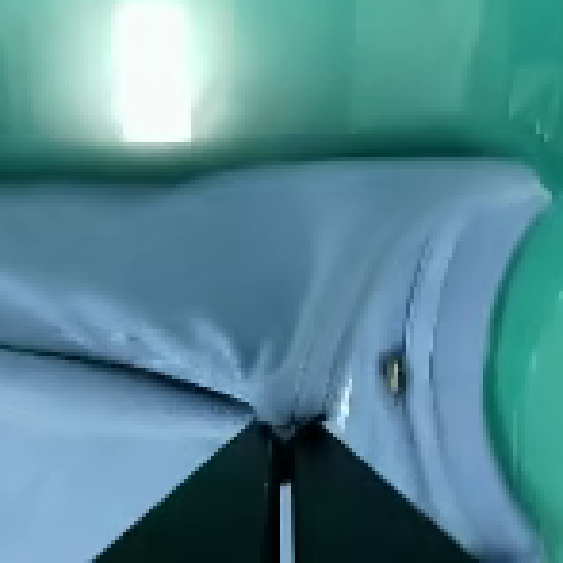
<question>Report the depth value at the surface at (315, 526). Reply in plain English.</question>
<answer>About 133 millimetres.</answer>
<question>Measure the surface at (338, 472) to the surface at (197, 503), straight line. Reply in plain English.</question>
<answer>It comes to 25 millimetres.</answer>
<question>Tell me whether the surface at (254, 465) is closer to the camera than the surface at (250, 553). Write 1 for yes and 0 for no.</question>
<answer>0</answer>
<question>What's the camera depth reading for the surface at (396, 515)? Reply in plain English.</question>
<answer>The surface at (396, 515) sits about 123 millimetres away.</answer>
